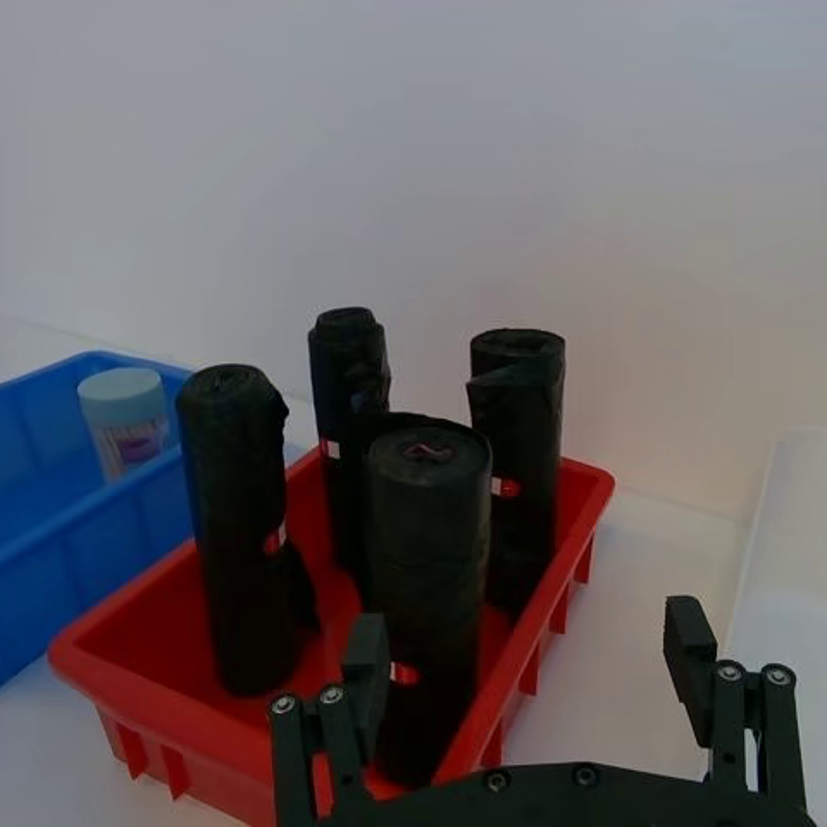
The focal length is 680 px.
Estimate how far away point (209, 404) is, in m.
0.262
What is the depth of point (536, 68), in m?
0.418
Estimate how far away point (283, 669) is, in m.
0.338
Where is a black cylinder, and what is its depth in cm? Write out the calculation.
Position in the image: (231, 412)
Edge pixels: (196, 536), (281, 524)
Span in pixels = √((281 − 196)² + (536 − 524)²) = 86 px
Physical span ≈ 3.6 cm
Depth = focal length × physical span ÷ span in pixels = 680 × 3.6 ÷ 86 = 28.5 cm
